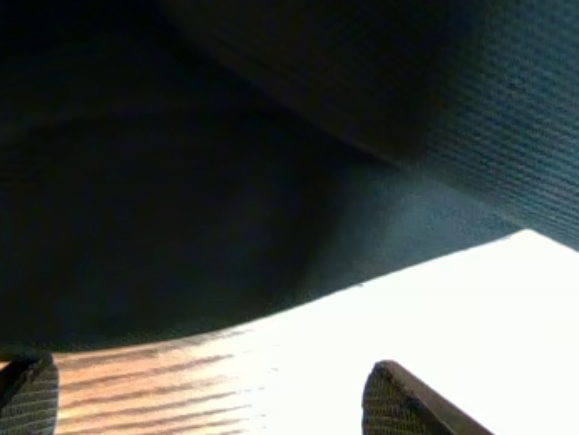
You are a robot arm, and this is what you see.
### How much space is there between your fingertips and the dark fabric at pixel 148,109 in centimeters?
Around 5.1 centimeters to the dark fabric at pixel 148,109.

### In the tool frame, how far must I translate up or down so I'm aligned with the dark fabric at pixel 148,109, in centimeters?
In gripper coordinates, the vertical correction needed to align with the dark fabric at pixel 148,109 is 4.0 centimeters up.

